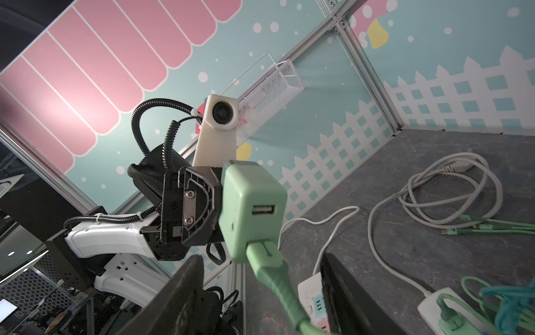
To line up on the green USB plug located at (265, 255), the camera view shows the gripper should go up.
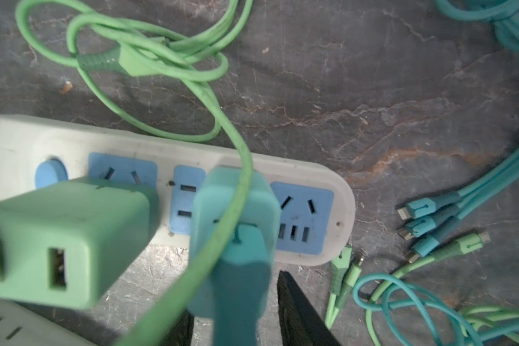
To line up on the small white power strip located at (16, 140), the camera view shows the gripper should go up.
